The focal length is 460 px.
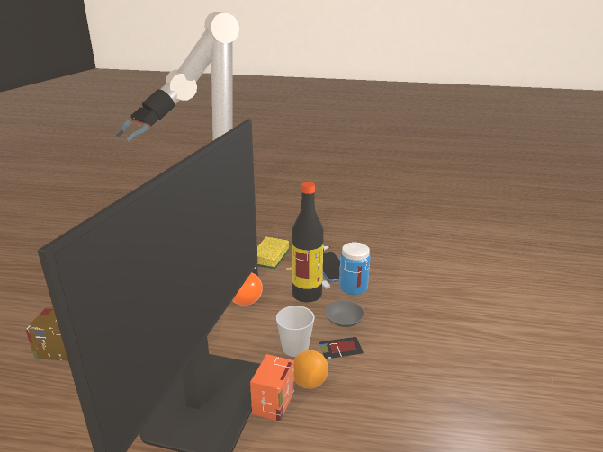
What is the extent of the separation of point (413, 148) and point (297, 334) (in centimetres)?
159.3

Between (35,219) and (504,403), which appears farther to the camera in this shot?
(35,219)

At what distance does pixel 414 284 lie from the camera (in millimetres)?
1225

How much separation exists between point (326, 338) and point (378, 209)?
2.356 ft

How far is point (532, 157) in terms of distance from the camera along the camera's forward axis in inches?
86.13

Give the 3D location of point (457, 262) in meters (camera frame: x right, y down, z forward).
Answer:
(0.453, 0.107, 1.322)

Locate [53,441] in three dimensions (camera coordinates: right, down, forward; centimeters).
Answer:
(-41.9, 36.5, 81.0)

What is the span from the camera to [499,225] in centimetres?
153.9

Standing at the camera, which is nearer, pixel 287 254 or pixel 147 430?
pixel 147 430

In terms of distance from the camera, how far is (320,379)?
2.888ft

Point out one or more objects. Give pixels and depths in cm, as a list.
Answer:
- bottle (307, 249): 108.7 cm
- bowl (345, 313): 111.0 cm
- jar (355, 268): 113.9 cm
- sponge (272, 252): 131.2 cm

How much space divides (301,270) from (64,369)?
0.535m

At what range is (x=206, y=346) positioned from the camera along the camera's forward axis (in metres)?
0.849

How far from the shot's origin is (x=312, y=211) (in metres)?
1.071

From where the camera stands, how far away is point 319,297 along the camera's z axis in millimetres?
1167

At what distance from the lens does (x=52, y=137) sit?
2413mm

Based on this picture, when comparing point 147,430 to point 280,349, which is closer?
point 147,430

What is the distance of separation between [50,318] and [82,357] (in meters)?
0.547
